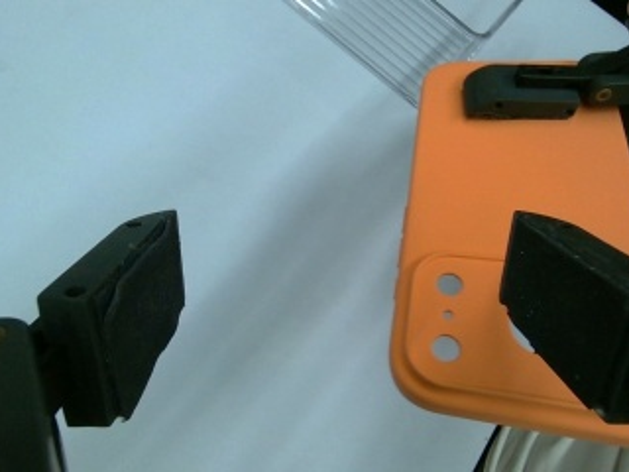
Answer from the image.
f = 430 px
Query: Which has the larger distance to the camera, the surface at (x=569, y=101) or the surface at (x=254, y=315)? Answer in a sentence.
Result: Comparing the surface at (x=254, y=315) and the surface at (x=569, y=101), the more distant object is the surface at (x=254, y=315).
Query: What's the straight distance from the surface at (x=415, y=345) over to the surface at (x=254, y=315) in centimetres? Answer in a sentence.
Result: Going straight from the surface at (x=415, y=345) to the surface at (x=254, y=315) covers 12.9cm.
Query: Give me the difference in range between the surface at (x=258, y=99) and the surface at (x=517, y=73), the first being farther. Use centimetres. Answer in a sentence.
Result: With the surface at (x=517, y=73) set to zero depth, the surface at (x=258, y=99) sits at 12.2cm.
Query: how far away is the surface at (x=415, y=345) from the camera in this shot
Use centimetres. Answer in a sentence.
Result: The surface at (x=415, y=345) has a depth from the camera of 12.2cm.
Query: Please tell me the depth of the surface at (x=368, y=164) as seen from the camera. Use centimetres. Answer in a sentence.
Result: The distance between the lens and the surface at (x=368, y=164) is 28.6cm.
